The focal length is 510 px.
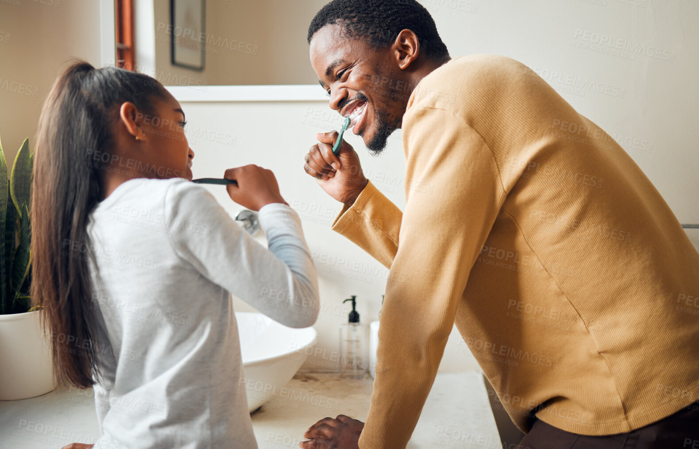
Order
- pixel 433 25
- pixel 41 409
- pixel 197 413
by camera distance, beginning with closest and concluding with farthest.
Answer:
pixel 197 413 < pixel 433 25 < pixel 41 409

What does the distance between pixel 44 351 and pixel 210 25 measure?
1.00 m

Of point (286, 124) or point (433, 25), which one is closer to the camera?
point (433, 25)

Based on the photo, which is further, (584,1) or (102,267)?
(584,1)

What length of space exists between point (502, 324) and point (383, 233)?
317mm

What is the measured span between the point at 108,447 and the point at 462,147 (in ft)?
1.97

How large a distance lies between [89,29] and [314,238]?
0.91m

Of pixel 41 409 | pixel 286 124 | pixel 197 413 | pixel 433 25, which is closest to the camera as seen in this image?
pixel 197 413

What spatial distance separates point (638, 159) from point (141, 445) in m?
1.33

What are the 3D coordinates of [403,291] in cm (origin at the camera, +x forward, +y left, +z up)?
(69, -7, -9)

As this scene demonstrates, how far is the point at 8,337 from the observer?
118cm

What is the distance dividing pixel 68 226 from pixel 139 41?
1.05 meters

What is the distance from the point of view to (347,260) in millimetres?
1464

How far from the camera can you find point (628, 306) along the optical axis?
66 centimetres

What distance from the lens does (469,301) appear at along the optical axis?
0.78 m

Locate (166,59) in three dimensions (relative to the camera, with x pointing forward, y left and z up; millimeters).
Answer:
(1500, 544, 490)

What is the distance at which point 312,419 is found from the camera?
1178mm

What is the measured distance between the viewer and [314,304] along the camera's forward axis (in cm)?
64

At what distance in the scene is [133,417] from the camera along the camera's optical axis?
643 mm

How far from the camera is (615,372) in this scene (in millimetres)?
667

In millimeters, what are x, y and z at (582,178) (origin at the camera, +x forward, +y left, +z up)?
(670, -304, 59)

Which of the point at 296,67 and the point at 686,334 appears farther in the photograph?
the point at 296,67

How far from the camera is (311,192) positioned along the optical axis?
1.46m
